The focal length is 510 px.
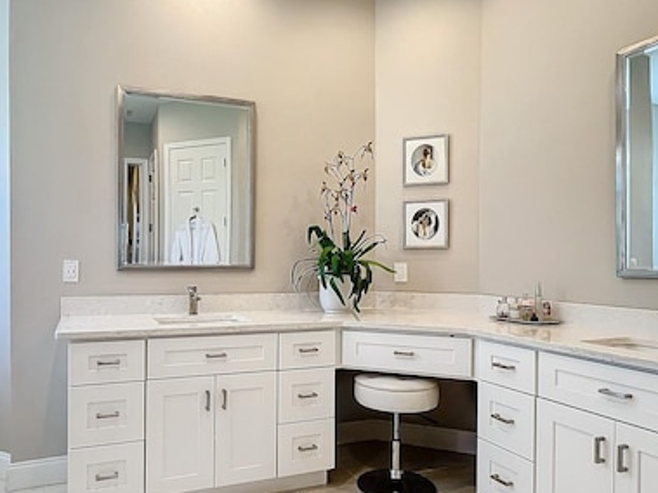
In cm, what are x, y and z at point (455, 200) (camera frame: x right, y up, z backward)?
(77, 28, -327)

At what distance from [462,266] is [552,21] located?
4.55ft

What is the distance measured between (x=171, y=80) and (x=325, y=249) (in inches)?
52.2

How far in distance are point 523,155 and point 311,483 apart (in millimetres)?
2104

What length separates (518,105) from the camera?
2980 mm

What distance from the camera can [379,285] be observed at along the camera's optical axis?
3.38 meters

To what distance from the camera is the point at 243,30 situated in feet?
10.3

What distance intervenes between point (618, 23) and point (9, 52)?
2.98 meters

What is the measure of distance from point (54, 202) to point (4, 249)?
0.36 meters

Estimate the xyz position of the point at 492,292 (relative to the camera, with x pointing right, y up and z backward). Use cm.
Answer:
(94, -28, -309)

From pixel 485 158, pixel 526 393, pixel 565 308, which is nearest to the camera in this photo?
pixel 526 393

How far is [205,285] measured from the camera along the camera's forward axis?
2979mm

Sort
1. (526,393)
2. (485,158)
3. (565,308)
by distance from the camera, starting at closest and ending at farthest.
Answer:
(526,393) → (565,308) → (485,158)

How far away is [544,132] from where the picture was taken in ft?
9.27

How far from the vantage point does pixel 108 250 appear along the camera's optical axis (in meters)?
2.75

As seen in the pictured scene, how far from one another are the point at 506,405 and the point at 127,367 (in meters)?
1.68

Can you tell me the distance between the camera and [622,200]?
2.42 metres

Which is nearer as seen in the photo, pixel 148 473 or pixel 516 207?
pixel 148 473

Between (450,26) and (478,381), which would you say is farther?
(450,26)

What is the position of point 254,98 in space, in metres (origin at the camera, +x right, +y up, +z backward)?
(-0.47, 0.90, -3.14)

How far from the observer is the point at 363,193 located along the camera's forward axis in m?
3.41

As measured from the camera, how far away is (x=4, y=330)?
2593 mm

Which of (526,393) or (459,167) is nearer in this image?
(526,393)
